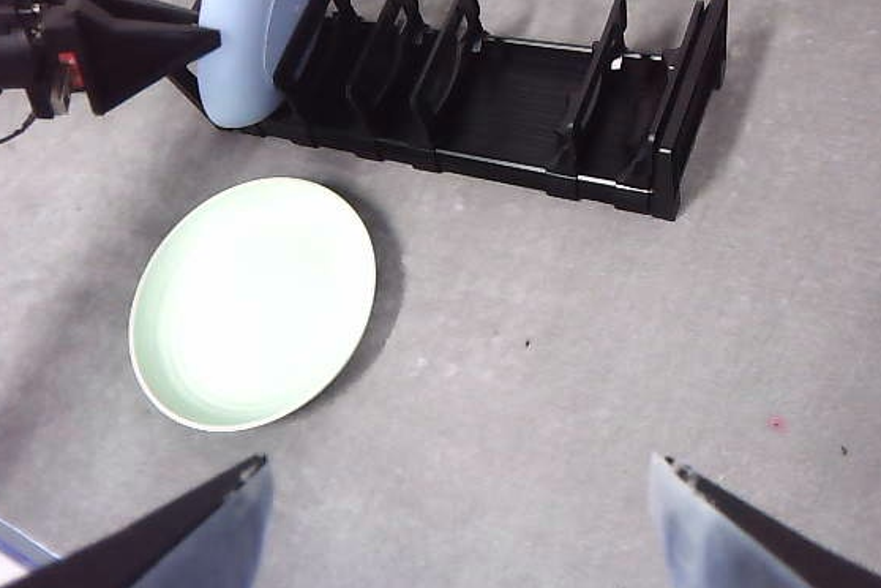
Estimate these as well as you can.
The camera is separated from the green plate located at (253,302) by 55.1 cm.
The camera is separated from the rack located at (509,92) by 54.1 cm.
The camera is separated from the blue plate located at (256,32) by 47.2 cm.
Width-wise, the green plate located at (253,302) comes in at 20.3 cm.
